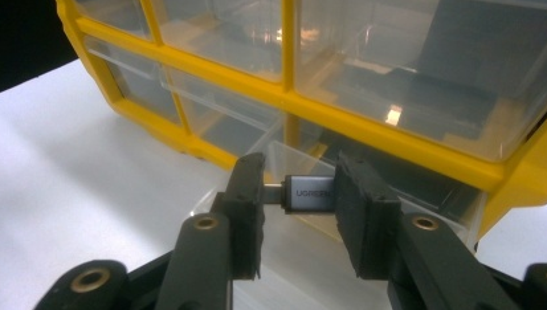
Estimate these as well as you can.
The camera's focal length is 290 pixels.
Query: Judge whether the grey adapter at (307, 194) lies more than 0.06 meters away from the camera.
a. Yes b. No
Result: a. Yes
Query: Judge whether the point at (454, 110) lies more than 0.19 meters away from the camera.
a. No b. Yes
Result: a. No
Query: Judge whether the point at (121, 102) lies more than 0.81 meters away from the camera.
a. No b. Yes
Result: a. No
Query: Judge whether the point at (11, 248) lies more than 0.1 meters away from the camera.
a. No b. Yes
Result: b. Yes
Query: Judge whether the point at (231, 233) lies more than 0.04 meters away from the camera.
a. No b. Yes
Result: b. Yes
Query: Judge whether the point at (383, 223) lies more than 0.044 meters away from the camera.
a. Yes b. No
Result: a. Yes
